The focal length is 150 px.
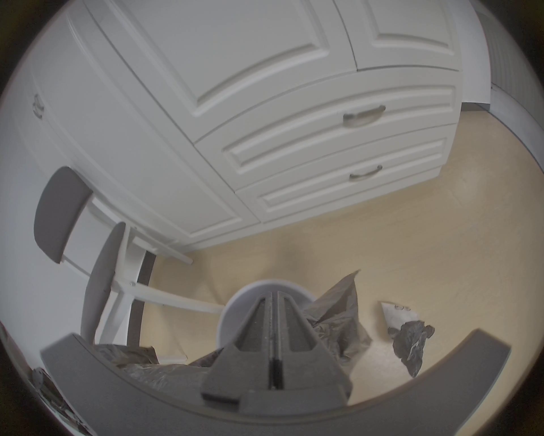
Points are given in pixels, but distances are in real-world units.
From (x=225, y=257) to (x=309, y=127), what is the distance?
2.036 ft

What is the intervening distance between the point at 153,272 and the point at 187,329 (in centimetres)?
62.7

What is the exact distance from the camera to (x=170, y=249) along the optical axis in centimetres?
63.5

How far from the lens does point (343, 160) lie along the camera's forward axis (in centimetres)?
36.4

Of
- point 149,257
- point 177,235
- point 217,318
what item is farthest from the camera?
point 149,257

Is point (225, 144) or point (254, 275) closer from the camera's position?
point (225, 144)

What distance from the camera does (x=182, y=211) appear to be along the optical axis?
49.5cm

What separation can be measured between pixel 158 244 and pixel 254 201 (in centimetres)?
52.9

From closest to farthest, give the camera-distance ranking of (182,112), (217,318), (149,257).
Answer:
(182,112)
(217,318)
(149,257)

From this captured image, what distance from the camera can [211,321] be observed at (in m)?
0.51

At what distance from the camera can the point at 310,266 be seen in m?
0.48

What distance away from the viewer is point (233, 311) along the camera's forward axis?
0.27 meters

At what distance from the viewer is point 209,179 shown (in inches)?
15.50

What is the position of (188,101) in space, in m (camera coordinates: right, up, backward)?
(-0.172, 0.240, -0.226)

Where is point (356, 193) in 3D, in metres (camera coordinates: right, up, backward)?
(0.305, 0.089, -0.479)

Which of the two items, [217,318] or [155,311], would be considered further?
[155,311]

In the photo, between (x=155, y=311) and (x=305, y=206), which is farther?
(x=155, y=311)

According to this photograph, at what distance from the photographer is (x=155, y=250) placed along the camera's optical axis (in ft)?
2.50

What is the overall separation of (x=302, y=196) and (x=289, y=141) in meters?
0.20

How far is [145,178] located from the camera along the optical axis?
36.0 centimetres

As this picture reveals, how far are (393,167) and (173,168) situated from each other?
0.67 m

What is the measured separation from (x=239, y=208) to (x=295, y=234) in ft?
0.78

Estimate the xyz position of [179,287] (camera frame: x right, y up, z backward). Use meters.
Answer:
(-0.514, -0.385, -0.685)
